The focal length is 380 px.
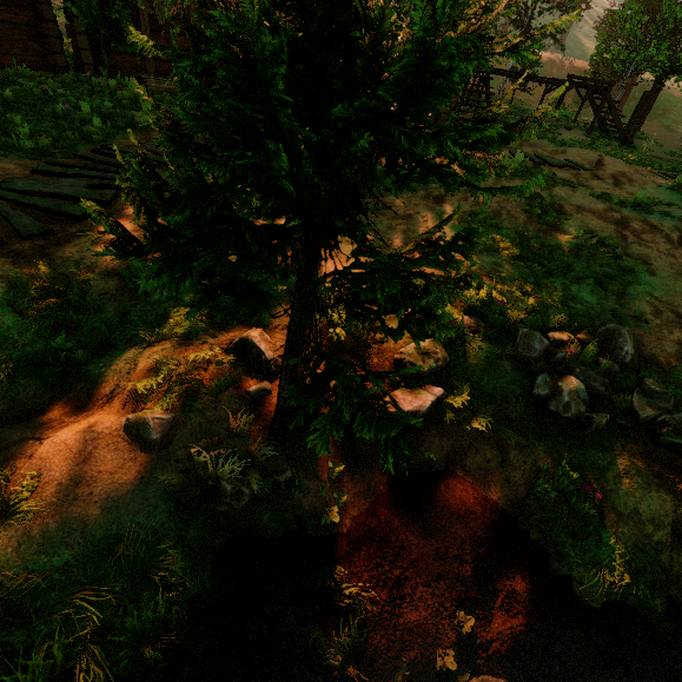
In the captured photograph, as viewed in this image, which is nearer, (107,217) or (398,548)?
(107,217)

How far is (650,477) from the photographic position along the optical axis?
3.22 metres

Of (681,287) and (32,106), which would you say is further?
(32,106)

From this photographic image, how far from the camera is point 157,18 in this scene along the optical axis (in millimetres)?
11207

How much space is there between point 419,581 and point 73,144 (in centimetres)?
947

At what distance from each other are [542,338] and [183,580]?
3772 mm

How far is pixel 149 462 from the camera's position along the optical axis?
9.12ft

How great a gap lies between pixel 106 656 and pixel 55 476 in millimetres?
1162

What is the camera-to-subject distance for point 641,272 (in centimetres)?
569

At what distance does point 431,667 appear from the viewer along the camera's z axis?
101 inches

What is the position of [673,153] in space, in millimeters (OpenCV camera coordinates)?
(16633, -9381, 18503)

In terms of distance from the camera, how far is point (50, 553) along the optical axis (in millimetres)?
2292

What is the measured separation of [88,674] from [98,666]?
0.05 metres

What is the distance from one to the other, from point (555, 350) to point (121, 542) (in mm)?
4080

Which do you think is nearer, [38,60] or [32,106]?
[32,106]

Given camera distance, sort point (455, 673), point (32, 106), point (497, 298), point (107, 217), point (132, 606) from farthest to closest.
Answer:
point (32, 106)
point (497, 298)
point (455, 673)
point (132, 606)
point (107, 217)

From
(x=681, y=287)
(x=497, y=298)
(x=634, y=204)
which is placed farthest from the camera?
(x=634, y=204)

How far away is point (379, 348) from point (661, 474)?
2.69 metres

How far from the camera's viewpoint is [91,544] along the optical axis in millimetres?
2394

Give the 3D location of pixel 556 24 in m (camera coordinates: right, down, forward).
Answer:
(0.74, -1.09, 1.26)

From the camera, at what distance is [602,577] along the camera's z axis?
275cm

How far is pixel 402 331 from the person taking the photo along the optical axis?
239 cm

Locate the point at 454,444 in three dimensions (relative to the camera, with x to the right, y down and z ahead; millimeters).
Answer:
(1053, 964, 3519)
